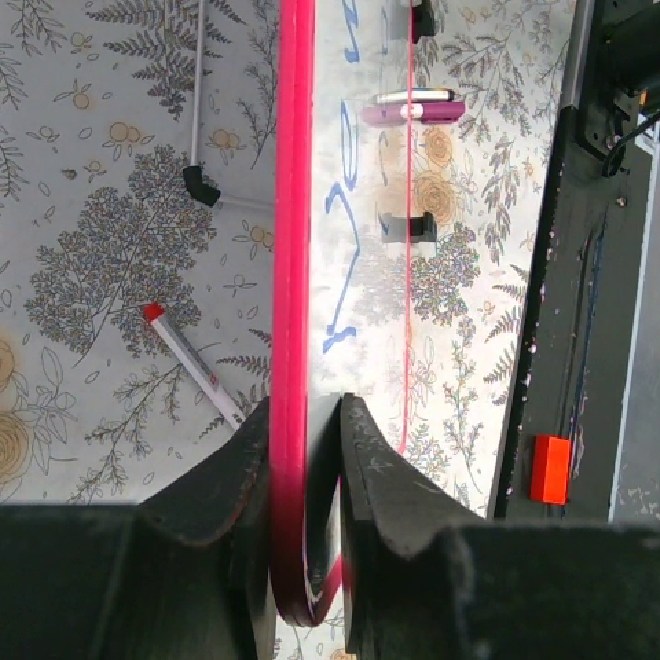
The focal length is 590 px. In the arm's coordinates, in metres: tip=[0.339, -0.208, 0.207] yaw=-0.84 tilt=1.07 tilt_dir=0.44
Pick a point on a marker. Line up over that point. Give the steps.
Marker: pixel (154, 315)
Going straight down, the gripper lands at: (144, 408)
Gap right in the picture ≈ 0.001 m
Gap up in the picture ≈ 0.050 m
Picture right, in the arm's axes = (cos(yaw), sin(yaw)) = (cos(-0.84), sin(-0.84)) = (0.667, -0.745)
Picture up, in the arm's axes = (-sin(yaw), cos(yaw)) = (0.745, 0.667)
Move = gap right × picture right + gap up × picture up = 0.001 × (0.667, -0.745) + 0.050 × (0.745, 0.667) = (0.038, 0.033) m
Goal = tip + move = (0.339, -0.208) + (0.038, 0.033) = (0.377, -0.175) m
Distance to move = √(0.038² + 0.033²) = 0.050 m
Lined up already (within 0.02 m)? 0.050 ≥ 0.02, so no
